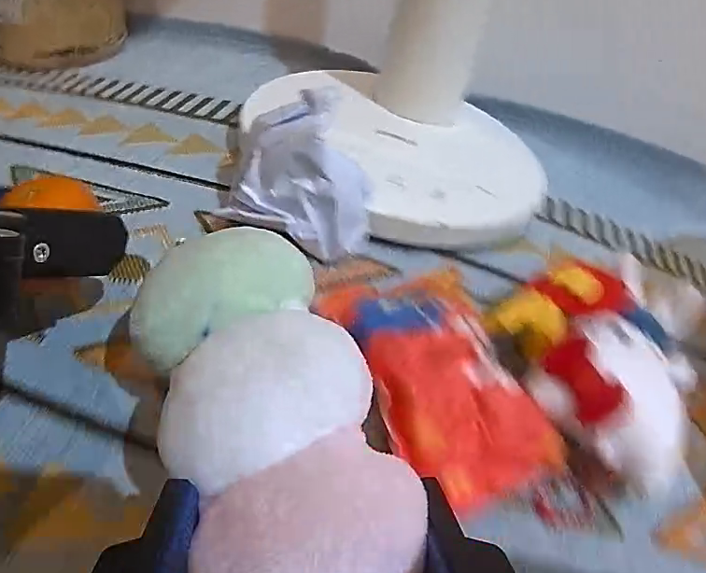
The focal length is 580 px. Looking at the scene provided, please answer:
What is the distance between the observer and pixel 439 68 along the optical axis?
0.930 ft

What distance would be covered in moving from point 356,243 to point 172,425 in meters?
0.124

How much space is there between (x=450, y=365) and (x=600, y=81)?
267 mm

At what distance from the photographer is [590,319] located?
0.179 metres

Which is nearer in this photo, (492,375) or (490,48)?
(492,375)

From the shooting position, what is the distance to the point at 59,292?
186 millimetres

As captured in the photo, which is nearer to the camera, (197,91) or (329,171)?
(329,171)

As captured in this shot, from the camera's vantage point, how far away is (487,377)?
0.544ft

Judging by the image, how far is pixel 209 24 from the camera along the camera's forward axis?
1.226 ft

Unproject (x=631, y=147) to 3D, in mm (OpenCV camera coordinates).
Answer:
(191, -97, 354)

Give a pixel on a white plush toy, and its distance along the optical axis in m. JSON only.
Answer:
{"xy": [614, 376], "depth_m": 0.157}

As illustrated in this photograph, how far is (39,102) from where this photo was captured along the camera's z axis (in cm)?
28.7

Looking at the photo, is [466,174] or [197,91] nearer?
[466,174]

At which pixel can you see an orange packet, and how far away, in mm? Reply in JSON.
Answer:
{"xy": [458, 394], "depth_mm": 162}

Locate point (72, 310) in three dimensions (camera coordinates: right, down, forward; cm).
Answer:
(-9.6, 0.7, 18.1)

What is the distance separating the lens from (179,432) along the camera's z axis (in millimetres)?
110

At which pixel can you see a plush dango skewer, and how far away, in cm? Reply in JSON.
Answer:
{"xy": [278, 422], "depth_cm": 10.8}

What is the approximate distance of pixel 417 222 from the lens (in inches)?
9.14

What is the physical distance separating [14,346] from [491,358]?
0.153m

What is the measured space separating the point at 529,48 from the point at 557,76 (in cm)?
2.6
